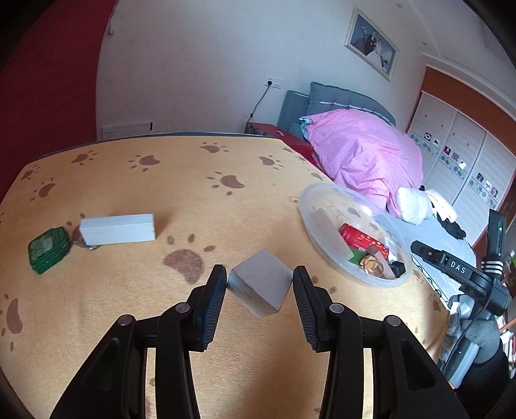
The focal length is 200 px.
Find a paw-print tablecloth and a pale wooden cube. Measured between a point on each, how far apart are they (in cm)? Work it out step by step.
Paw-print tablecloth: at (193, 180), depth ≈ 30.9 cm
Pale wooden cube: at (261, 287), depth ≈ 10.6 cm
Gap in the image plane ≈ 14.6 cm
Depth gap = 30.9 − 10.6 = 20.3 cm
Distance = √(gap in the image plane² + depth gap²) = √(14.6² + 20.3²) = 25.0 cm
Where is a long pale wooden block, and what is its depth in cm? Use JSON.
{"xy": [118, 229], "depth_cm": 17.2}
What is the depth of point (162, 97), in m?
1.111
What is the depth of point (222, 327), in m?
0.157
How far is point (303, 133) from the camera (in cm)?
151.5
